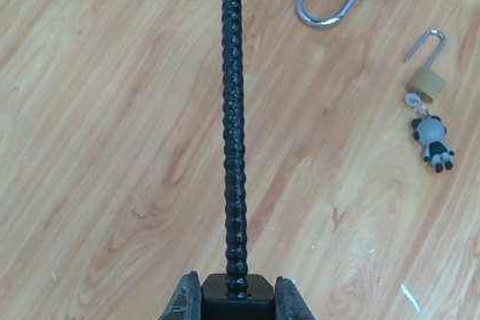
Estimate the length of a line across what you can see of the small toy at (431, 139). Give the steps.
Physical span ≈ 5.4 cm
Opposite edges: (425, 118), (442, 170)
Span in pixels = √((442 − 425)² + (170 − 118)²) = 55 px
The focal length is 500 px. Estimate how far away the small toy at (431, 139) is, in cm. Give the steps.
Depth = focal length × physical span / span in pixels = 500 × 5.4 / 55 = 49.1 cm
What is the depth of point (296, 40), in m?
0.53
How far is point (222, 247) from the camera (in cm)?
46.7
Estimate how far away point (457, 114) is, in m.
0.50
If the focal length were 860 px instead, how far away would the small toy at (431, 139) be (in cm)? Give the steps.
Depth = focal length × physical span / span in pixels = 860 × 5.4 / 55 = 84.4 cm
